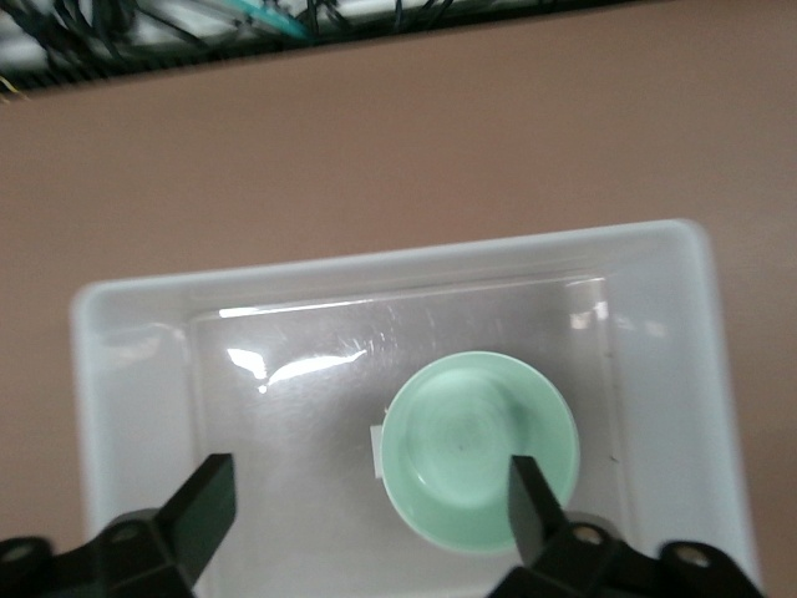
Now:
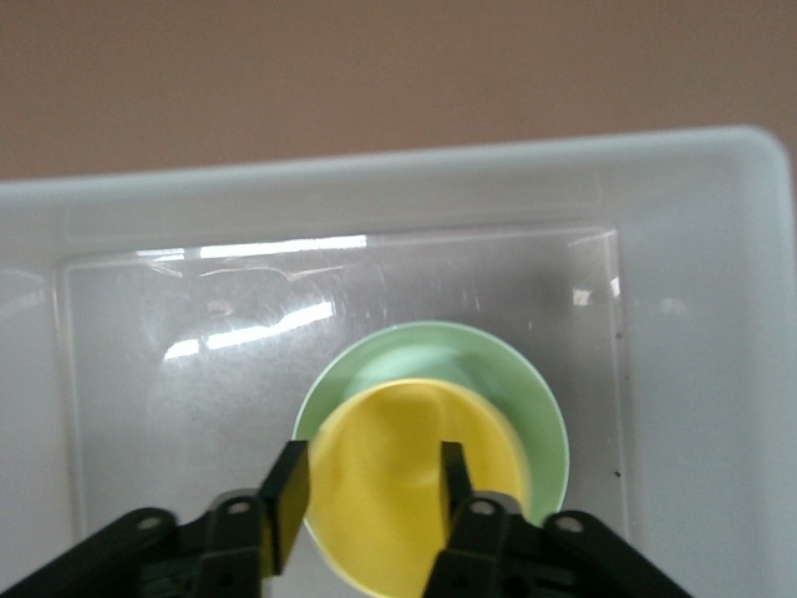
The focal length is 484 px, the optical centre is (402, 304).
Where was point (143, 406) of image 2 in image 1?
[254, 423]
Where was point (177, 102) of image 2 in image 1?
[272, 194]
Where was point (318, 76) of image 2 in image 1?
[376, 171]
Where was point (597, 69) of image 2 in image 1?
[581, 158]
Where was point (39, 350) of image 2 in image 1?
[179, 383]
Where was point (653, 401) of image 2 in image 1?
[636, 402]
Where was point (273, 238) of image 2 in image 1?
[349, 292]
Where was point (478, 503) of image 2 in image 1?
on the gripper
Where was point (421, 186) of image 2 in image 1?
[469, 261]
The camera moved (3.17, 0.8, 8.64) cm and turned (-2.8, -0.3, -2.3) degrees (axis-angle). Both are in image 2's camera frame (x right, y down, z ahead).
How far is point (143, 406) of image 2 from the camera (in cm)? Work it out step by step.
Match in image 1: (254, 423)
Lens distortion: small
Corrected for the turn = (254, 423) rotated by (2.8, 0.3, 2.3) degrees = (254, 392)
Disparity in x = 254 - 143 = 111 px
Pixels from centre = 254 - 402 = -148 px
Depth = (focal length * move right - pixels from centre * move ahead) / disparity = (484 * 3.17 - (-148) * 8.64) / 111 = (1534.28 - (-1278.72)) / 111 = 2813 / 111 = 25.3 cm
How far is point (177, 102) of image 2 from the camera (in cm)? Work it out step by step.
Match in image 1: (272, 194)
Lens distortion: small
Corrected for the turn = (272, 194) rotated by (2.8, 0.3, 2.3) degrees = (278, 164)
Disparity in x = 278 - 177 = 101 px
Pixels from centre = 278 - 402 = -124 px
Depth = (focal length * move right - pixels from centre * move ahead) / disparity = (484 * 3.17 - (-124) * 8.64) / 101 = (1534.28 - (-1071.36)) / 101 = 2605.64 / 101 = 25.8 cm
